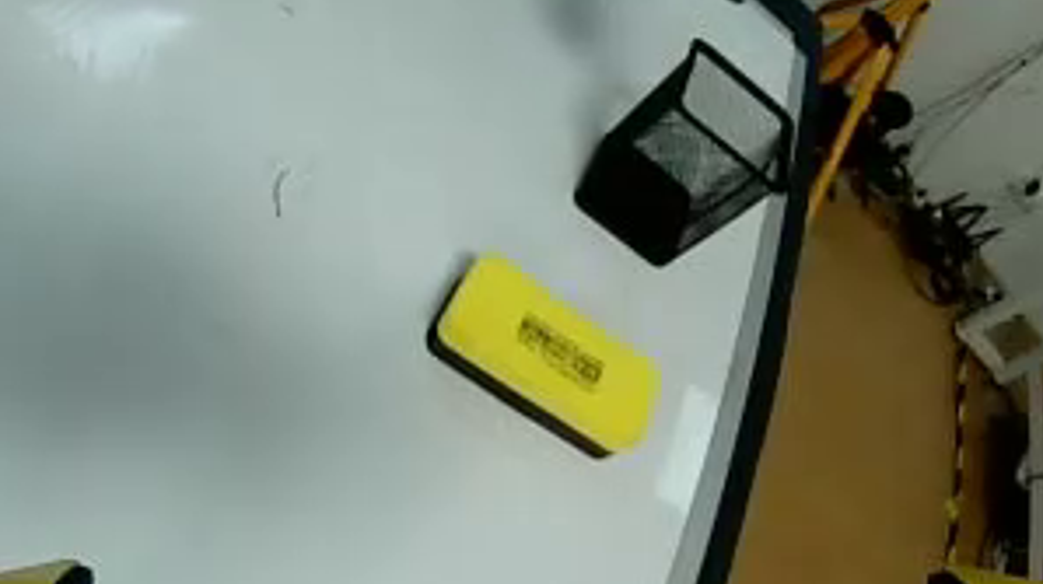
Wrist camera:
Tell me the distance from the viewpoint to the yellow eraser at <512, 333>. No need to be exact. ~33 cm
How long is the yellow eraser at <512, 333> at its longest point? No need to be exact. ~11 cm
